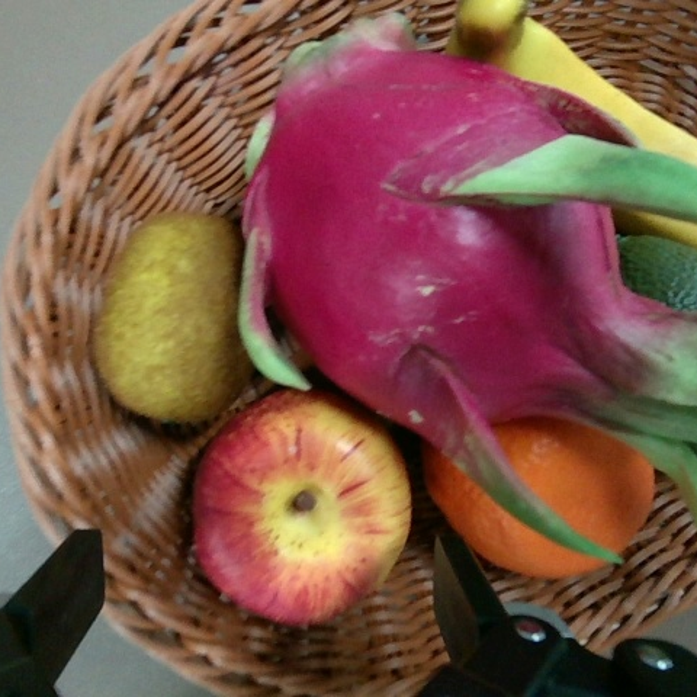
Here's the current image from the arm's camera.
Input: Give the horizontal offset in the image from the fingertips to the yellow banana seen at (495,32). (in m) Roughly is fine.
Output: right: 0.06 meters
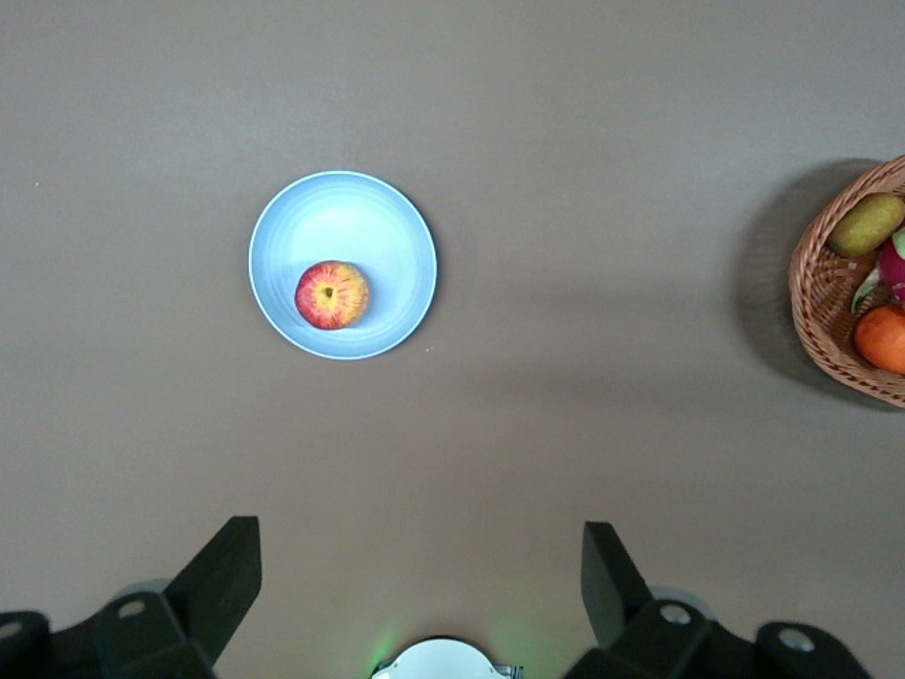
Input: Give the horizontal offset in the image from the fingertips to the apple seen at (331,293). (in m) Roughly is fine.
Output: left: 0.12 meters
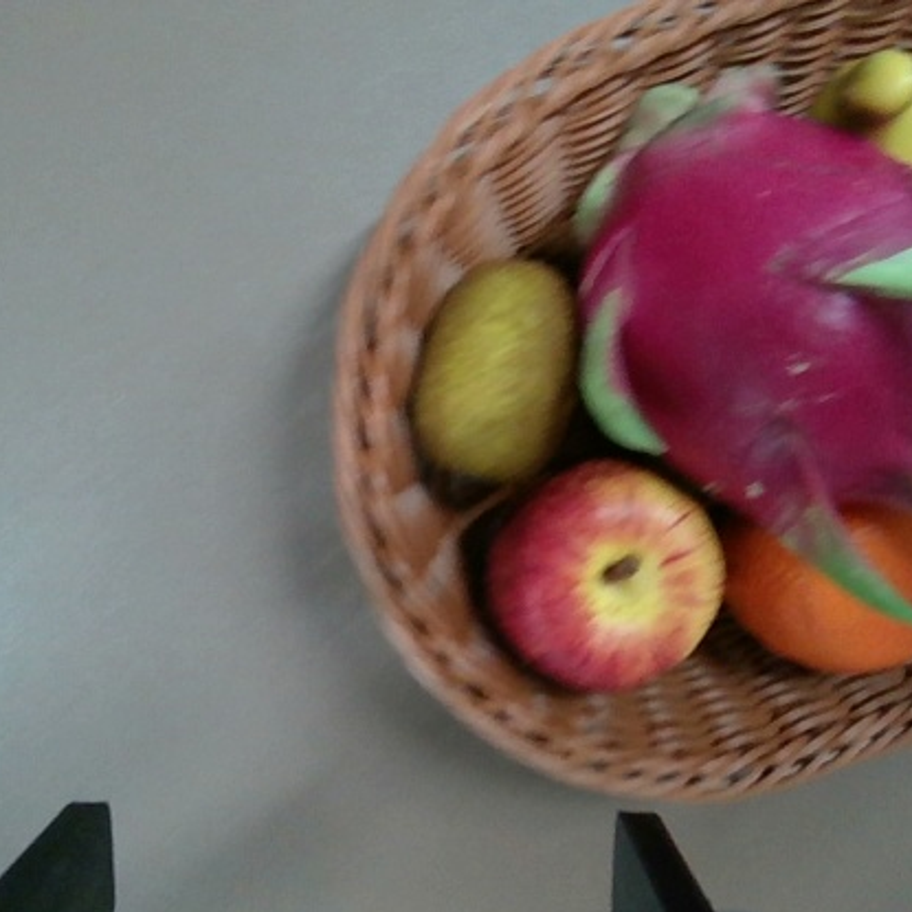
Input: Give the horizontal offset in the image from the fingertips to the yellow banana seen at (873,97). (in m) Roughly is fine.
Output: right: 0.13 meters
